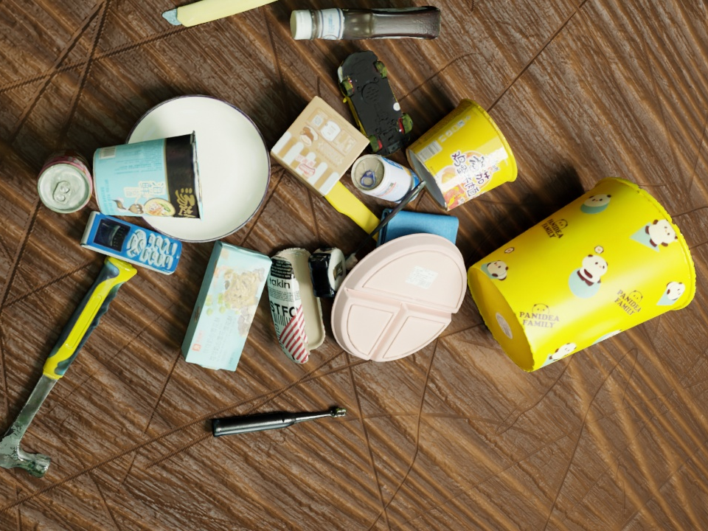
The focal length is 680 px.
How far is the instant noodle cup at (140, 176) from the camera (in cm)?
81.4
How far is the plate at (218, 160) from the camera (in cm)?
89.4
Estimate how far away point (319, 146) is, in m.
0.871
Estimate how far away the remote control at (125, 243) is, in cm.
89.5
